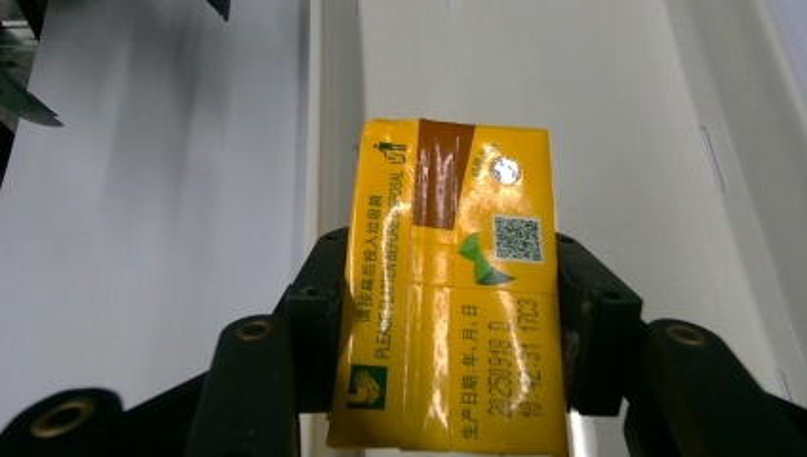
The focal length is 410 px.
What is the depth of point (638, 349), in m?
0.070
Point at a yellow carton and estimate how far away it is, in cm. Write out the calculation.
Position in the image: (450, 376)
Opposite edges: (346, 282), (557, 291)
Apparent size = √((557 - 346)² + (291 - 282)²) = 211 px
Actual size ≈ 4.2 cm
Distance from the camera = focal length · actual size / apparent size = 410 · 4.2 / 211 = 8.2 cm
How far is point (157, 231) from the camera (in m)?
0.197
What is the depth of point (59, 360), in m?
0.178
